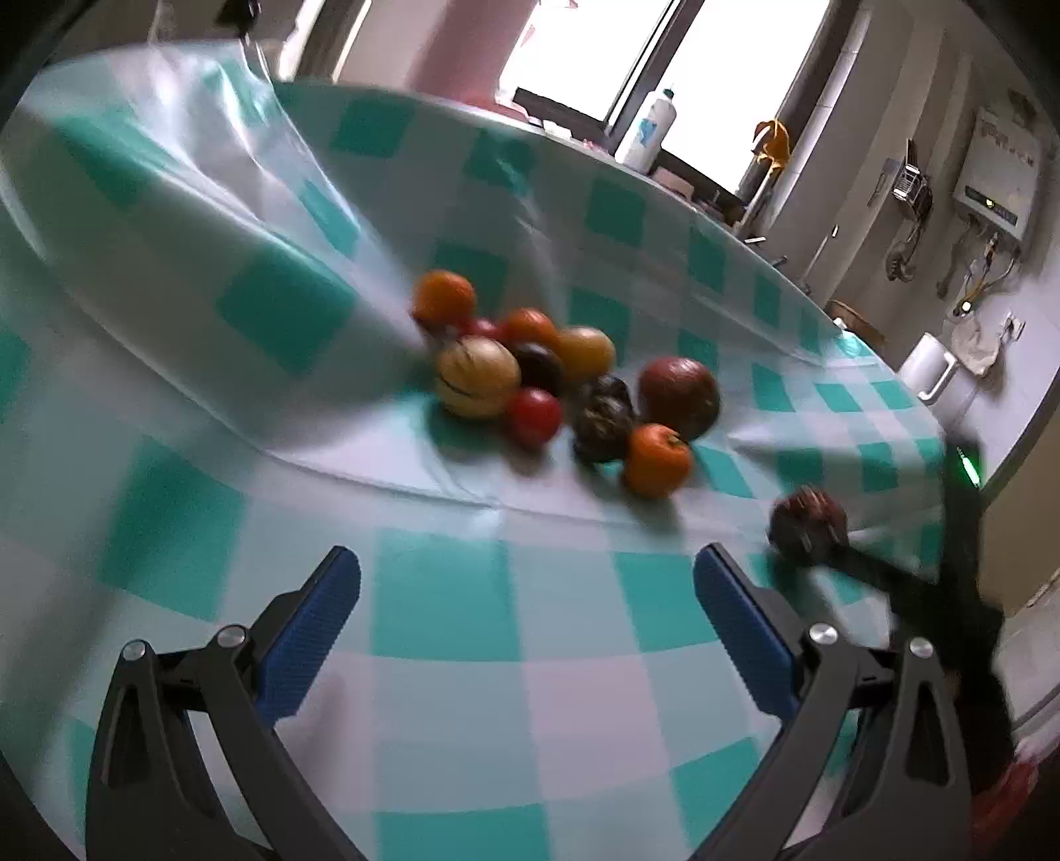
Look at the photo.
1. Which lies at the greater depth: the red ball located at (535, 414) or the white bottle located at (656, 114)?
The white bottle.
